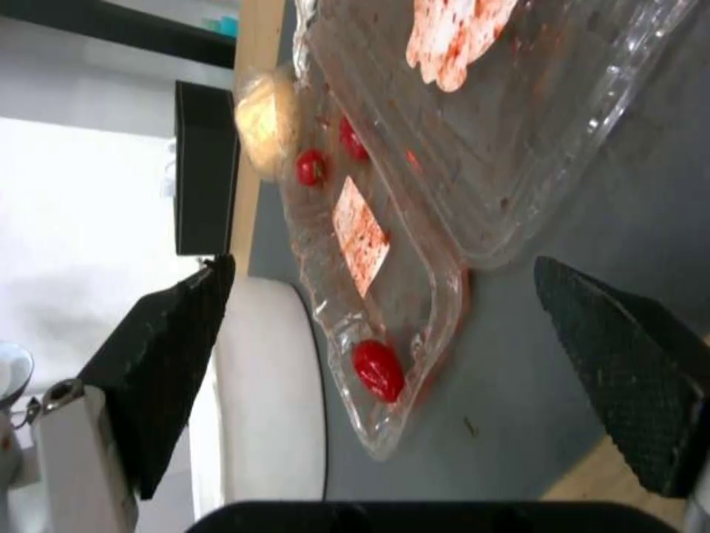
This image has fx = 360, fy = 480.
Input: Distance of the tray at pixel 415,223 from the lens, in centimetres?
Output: 18.7 cm
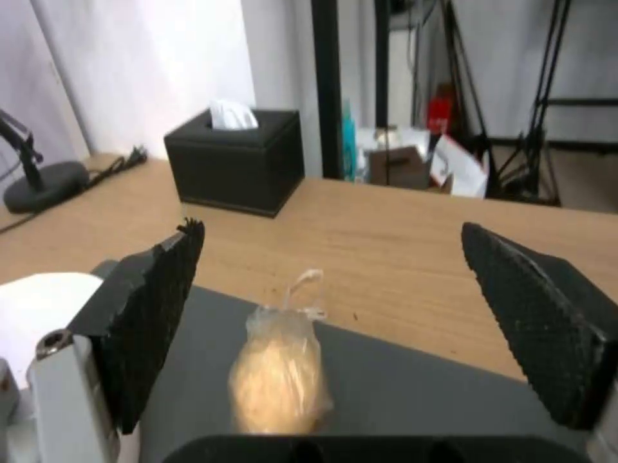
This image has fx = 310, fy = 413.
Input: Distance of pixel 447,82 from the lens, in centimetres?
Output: 232.1 cm
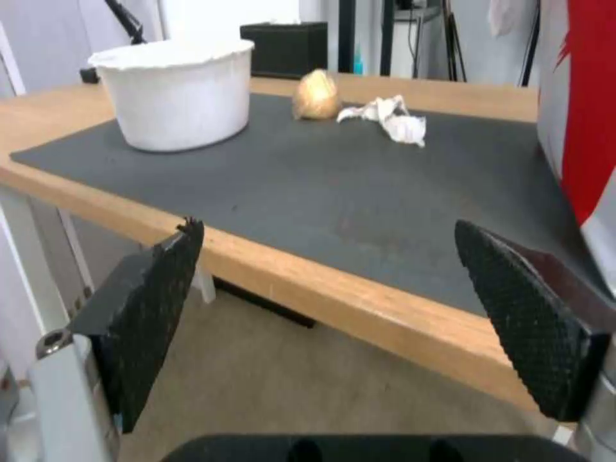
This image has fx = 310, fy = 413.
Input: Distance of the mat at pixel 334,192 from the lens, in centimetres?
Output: 33.9 cm
